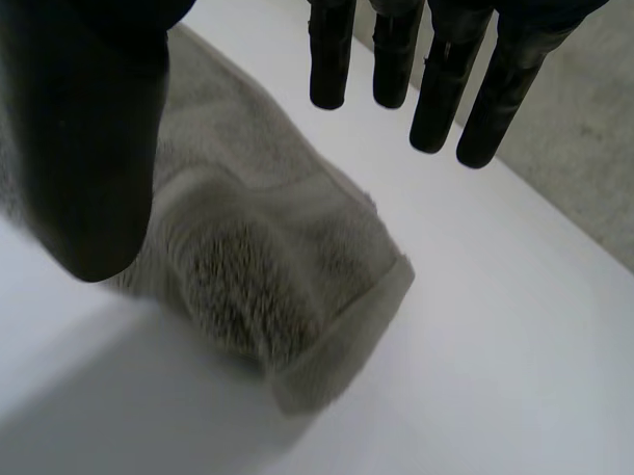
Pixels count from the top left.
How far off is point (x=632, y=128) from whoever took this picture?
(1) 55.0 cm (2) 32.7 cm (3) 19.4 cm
1
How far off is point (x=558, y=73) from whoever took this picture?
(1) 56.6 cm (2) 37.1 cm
1
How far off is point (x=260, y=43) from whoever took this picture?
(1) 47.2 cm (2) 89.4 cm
1
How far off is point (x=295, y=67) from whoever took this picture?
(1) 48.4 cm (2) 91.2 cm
1
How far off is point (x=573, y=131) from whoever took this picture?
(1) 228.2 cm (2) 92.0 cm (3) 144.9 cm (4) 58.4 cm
4
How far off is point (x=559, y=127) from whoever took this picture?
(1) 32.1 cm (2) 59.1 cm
2
